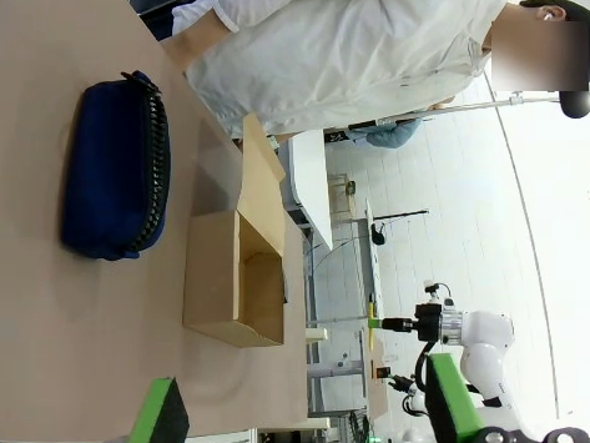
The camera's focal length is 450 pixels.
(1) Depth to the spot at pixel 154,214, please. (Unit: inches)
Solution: 17.9
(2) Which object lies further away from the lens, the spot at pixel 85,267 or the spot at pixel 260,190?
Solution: spot at pixel 260,190
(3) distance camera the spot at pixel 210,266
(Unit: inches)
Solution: 26.9
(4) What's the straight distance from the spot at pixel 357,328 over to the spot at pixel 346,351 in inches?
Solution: 9.1
